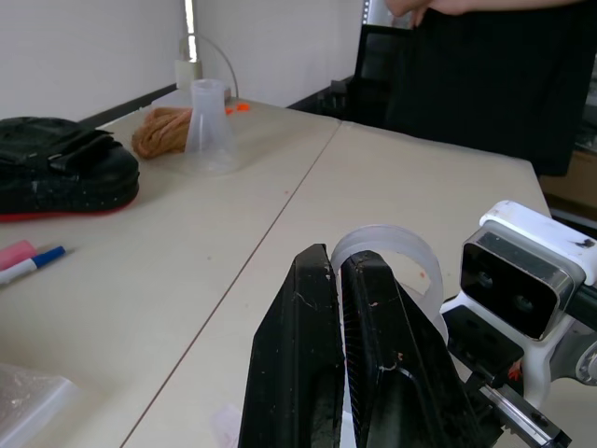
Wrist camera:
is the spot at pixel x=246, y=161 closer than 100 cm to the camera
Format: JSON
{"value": true}

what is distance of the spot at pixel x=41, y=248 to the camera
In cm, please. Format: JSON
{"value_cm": 40.3}

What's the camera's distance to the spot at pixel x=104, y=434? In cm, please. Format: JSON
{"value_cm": 26.2}

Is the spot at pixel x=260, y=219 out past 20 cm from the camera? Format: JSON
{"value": true}

